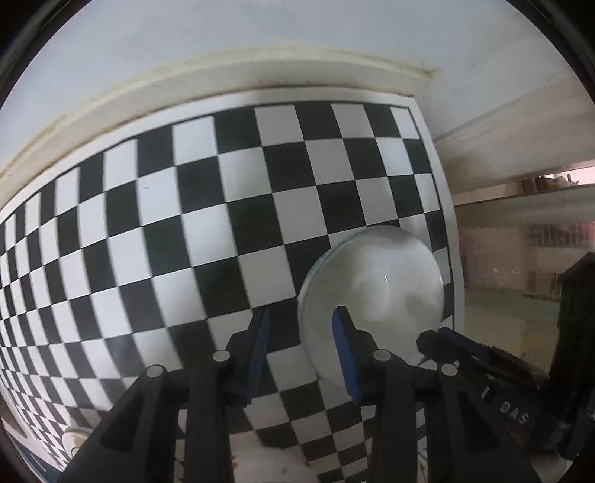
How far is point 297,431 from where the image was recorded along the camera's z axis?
0.18 m

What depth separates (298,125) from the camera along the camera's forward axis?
0.585 ft

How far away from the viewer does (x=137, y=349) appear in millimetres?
146

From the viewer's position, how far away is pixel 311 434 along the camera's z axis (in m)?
0.19

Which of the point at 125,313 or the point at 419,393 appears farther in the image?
the point at 125,313

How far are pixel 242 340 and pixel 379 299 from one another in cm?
11.0

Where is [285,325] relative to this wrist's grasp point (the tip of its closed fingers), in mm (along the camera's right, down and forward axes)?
(-12, 28, 49)

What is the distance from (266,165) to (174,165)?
0.253 feet

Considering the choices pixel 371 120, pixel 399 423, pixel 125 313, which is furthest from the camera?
pixel 371 120

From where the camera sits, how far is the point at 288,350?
0.18 meters

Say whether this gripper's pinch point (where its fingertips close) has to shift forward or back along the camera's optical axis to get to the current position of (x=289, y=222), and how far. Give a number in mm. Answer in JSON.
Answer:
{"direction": "forward", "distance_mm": 48}

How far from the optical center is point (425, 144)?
0.697ft

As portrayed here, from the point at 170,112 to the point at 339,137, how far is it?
0.16 meters

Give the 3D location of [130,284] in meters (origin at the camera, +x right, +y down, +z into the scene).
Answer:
(-0.138, 0.029, 0.146)

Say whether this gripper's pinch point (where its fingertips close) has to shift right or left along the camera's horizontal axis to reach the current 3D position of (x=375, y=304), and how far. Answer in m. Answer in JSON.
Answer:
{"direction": "right", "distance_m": 0.056}

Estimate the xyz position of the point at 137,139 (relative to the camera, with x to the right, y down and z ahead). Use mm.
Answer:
(-143, -95, 144)

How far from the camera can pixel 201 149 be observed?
0.523ft

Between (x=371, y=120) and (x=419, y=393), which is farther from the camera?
(x=371, y=120)

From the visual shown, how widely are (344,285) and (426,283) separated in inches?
2.60

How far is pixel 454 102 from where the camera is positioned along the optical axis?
0.20 meters

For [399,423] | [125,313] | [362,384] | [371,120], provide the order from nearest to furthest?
[399,423]
[362,384]
[125,313]
[371,120]

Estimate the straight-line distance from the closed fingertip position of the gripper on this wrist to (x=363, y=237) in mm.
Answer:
63

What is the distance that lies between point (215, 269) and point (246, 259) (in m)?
0.03

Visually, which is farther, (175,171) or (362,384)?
(175,171)

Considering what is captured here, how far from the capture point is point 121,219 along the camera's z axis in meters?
0.14

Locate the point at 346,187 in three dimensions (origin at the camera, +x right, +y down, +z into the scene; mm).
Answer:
(40, -53, 190)

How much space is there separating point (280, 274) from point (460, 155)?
28.8 centimetres
